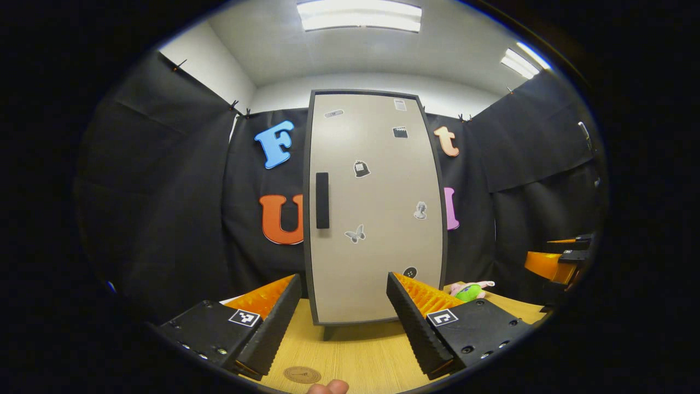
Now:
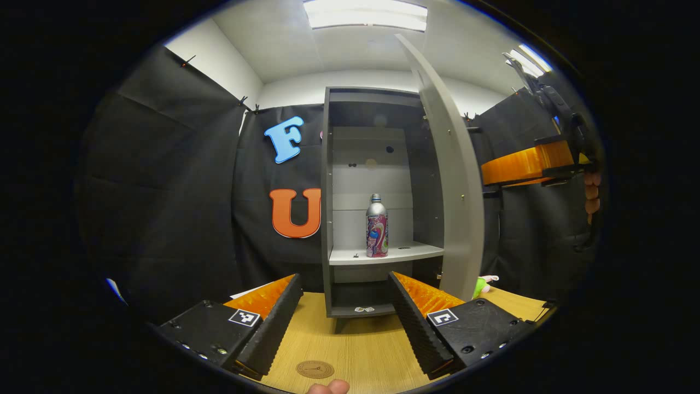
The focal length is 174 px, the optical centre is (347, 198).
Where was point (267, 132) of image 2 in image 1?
[257, 137]
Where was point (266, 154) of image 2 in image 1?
[256, 159]
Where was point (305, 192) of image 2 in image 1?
[295, 198]
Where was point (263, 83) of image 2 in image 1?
[256, 87]
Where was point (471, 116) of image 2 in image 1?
[466, 118]
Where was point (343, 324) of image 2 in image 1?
[331, 331]
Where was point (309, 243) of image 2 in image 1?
[299, 249]
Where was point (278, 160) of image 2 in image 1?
[268, 165]
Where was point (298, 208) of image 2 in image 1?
[288, 214]
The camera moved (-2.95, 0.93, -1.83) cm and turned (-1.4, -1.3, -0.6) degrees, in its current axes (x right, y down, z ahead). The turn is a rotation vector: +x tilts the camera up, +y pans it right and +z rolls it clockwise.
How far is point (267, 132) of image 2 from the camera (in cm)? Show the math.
In image 1: (257, 137)
Lens distortion: too large to triangulate
Estimated depth ≈ 97.4 cm
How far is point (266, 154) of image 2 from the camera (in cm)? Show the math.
In image 1: (256, 159)
Lens distortion: too large to triangulate
Estimated depth ≈ 95.3 cm
